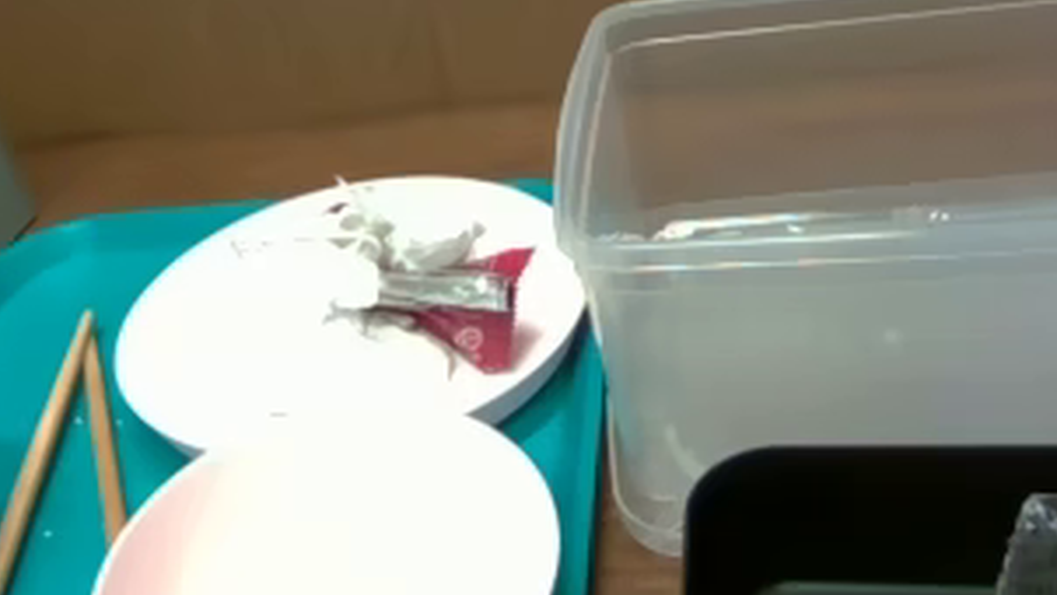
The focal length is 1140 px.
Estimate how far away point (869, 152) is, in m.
0.452
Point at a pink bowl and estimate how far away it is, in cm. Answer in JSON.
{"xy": [341, 530], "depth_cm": 33.0}
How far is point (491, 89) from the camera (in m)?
0.642
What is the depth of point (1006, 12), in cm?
41.7
